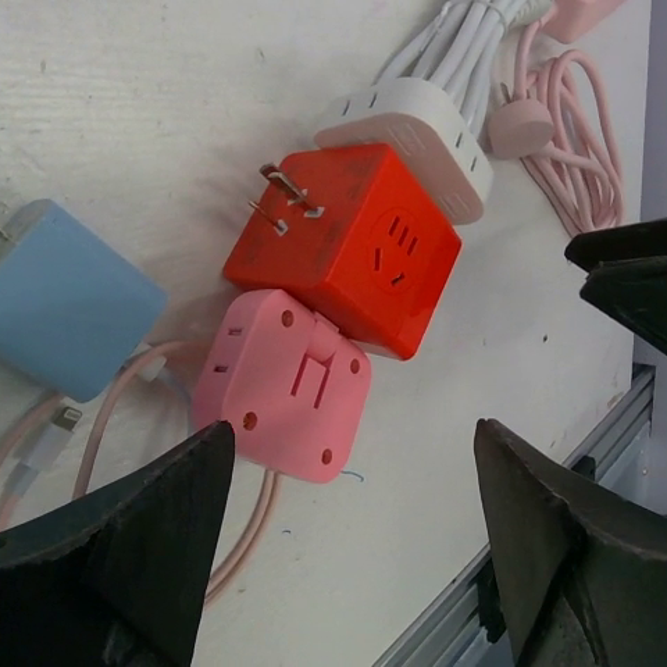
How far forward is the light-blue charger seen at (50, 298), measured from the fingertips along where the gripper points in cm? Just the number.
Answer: 2.3
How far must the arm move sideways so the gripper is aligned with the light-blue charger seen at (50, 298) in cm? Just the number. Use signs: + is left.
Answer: 8.0
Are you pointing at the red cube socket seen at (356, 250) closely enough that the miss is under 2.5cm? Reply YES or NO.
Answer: YES
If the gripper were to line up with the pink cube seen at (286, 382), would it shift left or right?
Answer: left
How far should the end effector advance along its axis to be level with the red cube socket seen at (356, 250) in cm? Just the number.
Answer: 6.0
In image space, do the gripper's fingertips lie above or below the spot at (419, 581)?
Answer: above
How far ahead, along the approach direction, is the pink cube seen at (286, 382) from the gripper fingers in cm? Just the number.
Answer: 2.8
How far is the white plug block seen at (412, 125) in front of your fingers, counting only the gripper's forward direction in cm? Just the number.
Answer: 9.4
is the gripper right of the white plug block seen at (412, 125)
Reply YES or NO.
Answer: NO
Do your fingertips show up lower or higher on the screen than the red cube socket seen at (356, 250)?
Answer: lower
